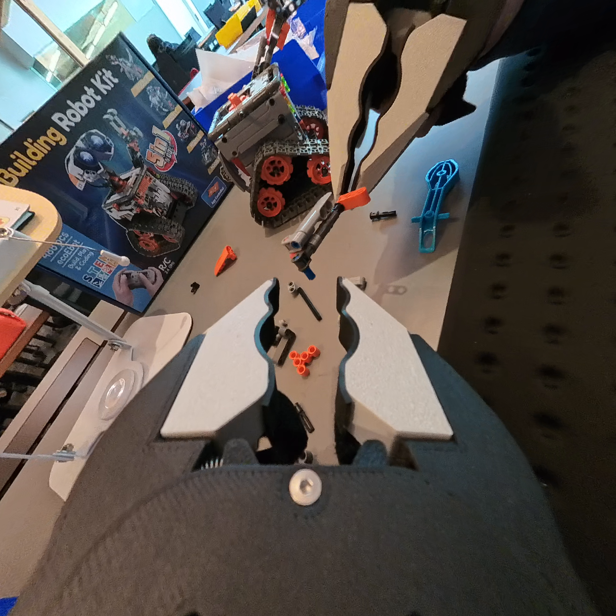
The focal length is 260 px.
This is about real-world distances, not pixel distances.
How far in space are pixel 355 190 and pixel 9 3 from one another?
8.19 metres

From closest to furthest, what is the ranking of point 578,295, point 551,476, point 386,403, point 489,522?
point 489,522 < point 386,403 < point 551,476 < point 578,295

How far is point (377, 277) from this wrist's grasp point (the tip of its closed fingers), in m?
0.09

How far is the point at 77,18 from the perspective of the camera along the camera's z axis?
15.270 feet

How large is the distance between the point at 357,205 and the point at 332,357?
0.11m

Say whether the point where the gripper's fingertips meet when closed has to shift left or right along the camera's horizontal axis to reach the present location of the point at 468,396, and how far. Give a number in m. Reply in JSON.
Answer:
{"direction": "right", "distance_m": 0.044}

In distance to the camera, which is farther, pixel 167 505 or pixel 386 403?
pixel 386 403

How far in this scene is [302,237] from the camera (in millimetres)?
143

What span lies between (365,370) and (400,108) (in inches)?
6.01

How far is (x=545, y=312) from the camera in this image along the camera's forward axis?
5.16 inches

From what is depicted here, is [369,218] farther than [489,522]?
Yes

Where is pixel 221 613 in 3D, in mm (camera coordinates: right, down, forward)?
(-12, 43, 36)

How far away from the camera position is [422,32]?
0.446 feet

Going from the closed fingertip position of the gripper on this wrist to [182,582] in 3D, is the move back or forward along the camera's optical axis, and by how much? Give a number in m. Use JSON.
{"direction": "back", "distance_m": 0.113}

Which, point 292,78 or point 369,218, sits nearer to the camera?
point 369,218

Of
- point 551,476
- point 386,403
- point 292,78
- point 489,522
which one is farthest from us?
point 292,78

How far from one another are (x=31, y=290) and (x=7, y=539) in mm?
304

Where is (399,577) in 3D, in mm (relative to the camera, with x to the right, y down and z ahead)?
(14, 41, 39)

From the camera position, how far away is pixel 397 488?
0.05 m

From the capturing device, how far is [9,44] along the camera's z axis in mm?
4684

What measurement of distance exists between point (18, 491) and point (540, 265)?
24.33 inches

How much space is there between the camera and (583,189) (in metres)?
0.15

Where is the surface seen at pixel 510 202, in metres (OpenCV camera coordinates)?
(0.133, -0.069, 0.169)

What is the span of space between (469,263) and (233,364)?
0.16 m

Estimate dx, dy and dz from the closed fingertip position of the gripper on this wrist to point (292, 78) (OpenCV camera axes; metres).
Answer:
(-0.026, -0.352, 0.262)

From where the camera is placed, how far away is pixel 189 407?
68 mm

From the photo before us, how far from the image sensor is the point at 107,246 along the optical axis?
371 millimetres
